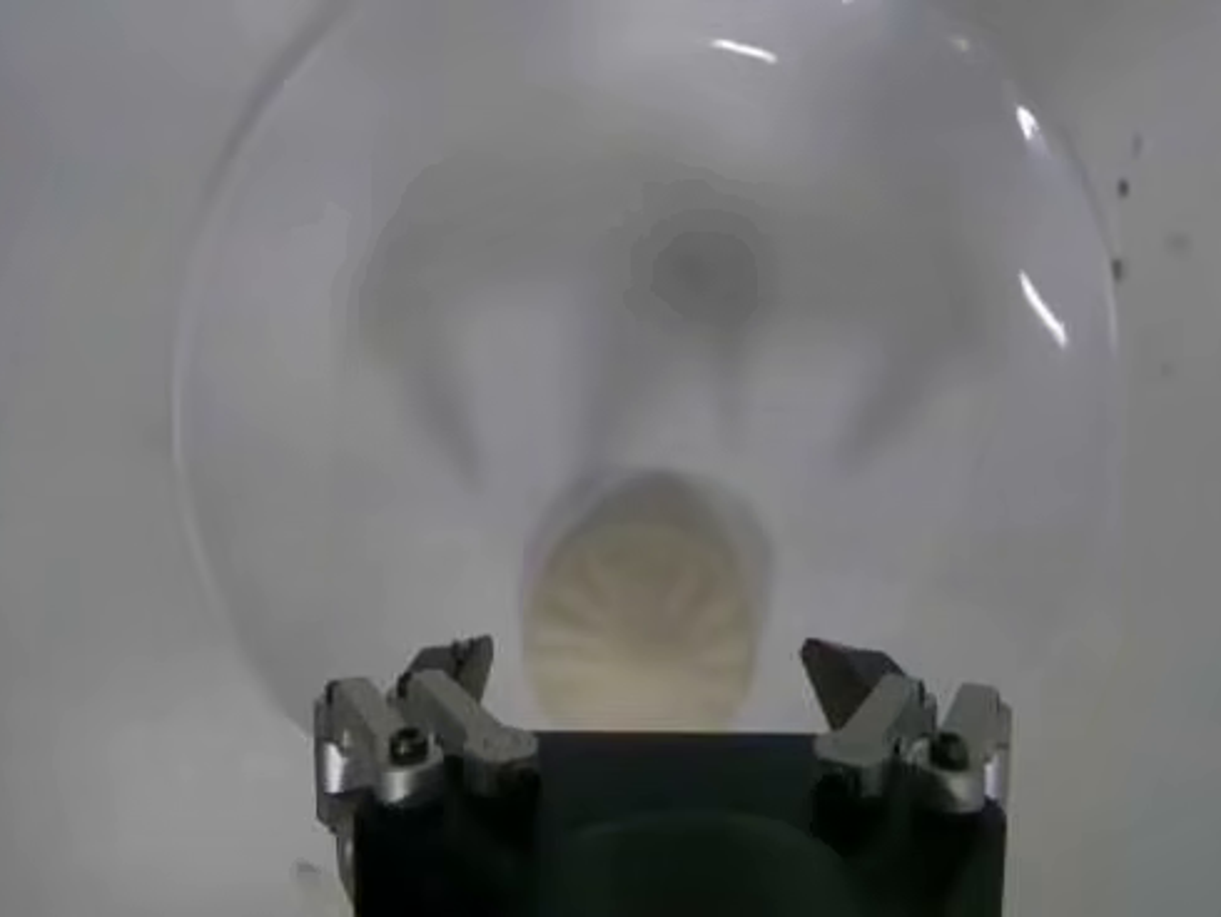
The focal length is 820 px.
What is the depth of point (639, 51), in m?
0.266
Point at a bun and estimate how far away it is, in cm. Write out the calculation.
Pixel: (649, 599)
Edges: (524, 600), (763, 600)
Size in the image = 763 - 524 = 239 px
Real size ~ 8.8 cm
Distance from the camera = focal length * real size / size in the image = 820 * 8.8 / 239 = 30.2 cm
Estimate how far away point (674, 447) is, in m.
0.290
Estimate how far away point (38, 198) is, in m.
0.257
